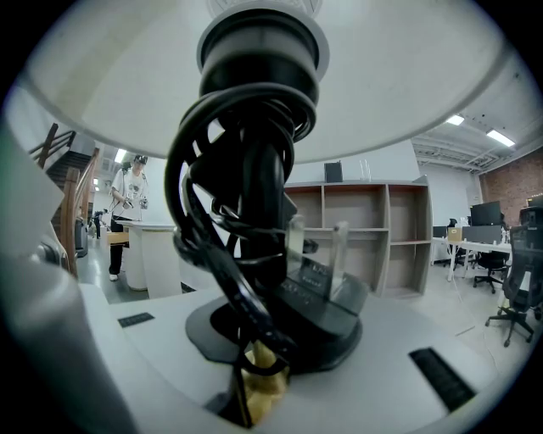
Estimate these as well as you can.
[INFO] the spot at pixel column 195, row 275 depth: 40.5 in.
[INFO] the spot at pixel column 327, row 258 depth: 25.9 in.
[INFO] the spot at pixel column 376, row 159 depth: 23.4 in.
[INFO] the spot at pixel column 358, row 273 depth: 23.0 in.
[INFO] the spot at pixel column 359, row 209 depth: 24.1 in.
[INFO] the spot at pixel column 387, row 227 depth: 17.9 in.
